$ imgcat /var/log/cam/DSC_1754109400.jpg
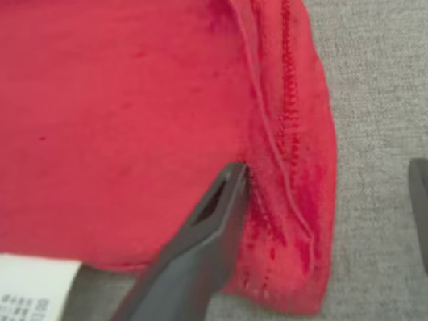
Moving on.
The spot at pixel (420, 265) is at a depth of 4 in.
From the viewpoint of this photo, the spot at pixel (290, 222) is 4 in away.
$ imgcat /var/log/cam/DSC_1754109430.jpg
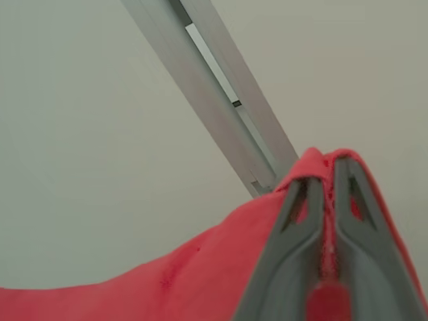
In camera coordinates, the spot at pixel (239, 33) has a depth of 16 in.
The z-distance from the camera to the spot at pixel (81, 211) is 25 in.
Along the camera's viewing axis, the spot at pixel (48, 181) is 24 in out.
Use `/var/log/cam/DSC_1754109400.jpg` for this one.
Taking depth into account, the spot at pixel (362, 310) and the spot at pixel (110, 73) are 4 in apart.
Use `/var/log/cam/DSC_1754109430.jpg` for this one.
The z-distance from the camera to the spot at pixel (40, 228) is 27 in.
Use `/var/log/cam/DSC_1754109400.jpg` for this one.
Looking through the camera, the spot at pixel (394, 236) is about 4 in away.
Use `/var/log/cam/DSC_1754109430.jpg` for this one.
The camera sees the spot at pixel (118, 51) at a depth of 19 in.
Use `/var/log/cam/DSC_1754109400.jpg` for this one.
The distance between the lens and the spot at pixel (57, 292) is 4 in.
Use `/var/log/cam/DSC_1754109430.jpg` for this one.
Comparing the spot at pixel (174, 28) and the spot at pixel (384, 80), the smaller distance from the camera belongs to the spot at pixel (384, 80).
